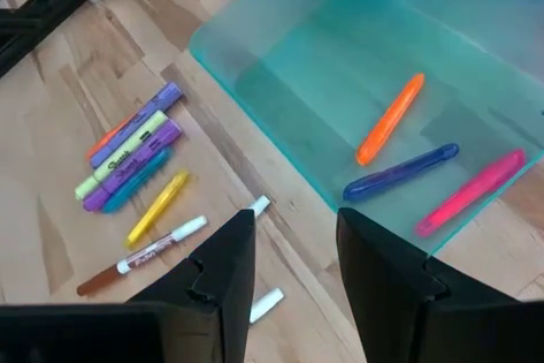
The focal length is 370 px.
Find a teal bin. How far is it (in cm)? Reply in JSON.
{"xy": [351, 20], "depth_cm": 34.8}
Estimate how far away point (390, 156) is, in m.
0.287
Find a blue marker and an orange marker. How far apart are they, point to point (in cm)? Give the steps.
Blue marker: pixel (376, 182), depth ≈ 27.5 cm
Orange marker: pixel (378, 135), depth ≈ 28.7 cm
Difference across the image ≈ 3.6 cm
Depth difference = 28.7 - 27.5 = 1.2 cm
Total distance = sqrt(difference across the image^2 + depth difference^2) = sqrt(3.6^2 + 1.2^2) = 3.8 cm
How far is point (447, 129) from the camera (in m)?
0.279
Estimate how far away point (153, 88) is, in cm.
40.9
